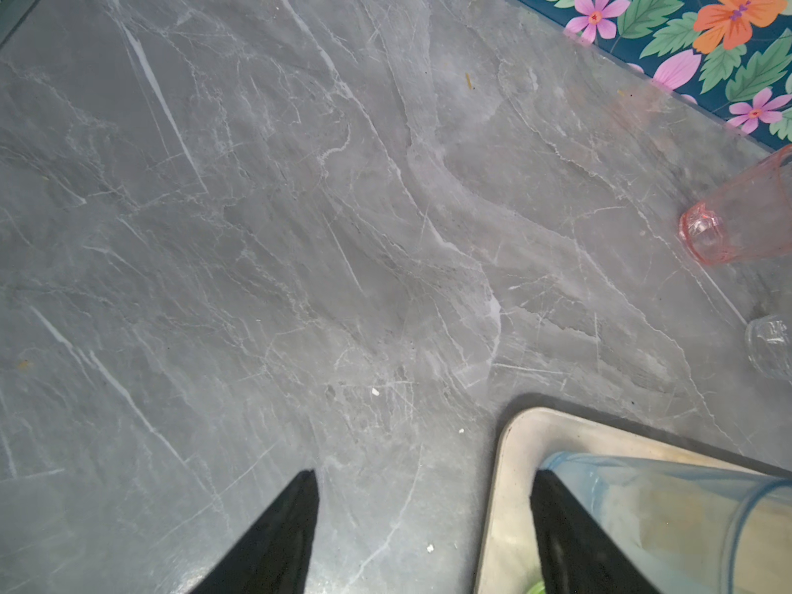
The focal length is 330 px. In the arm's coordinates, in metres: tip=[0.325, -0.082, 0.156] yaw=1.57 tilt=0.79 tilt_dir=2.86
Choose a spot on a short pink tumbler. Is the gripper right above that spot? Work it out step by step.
Short pink tumbler: pixel (782, 209)
Spot straight below the gripper: (367, 440)
Error right in the picture: about 0.308 m
Error up in the picture: about 0.160 m
Picture right, in the arm's axes = (cos(yaw), sin(yaw)) = (cos(1.57), sin(1.57)) = (0.001, 1.000)
Picture up, in the arm's axes = (-sin(yaw), cos(yaw)) = (-1.000, 0.001)
Move = error right * picture right + error up * picture up = 0.308 * (0.001, 1.000) + 0.160 * (-1.000, 0.001) = (-0.160, 0.308) m
New position = tip + move = (0.325, -0.082) + (-0.160, 0.308) = (0.165, 0.226) m
Length of the move = sqrt((-0.160)^2 + 0.308^2) = 0.347 m
Lined up (within 0.02 m)? 0.347 >= 0.02, so no
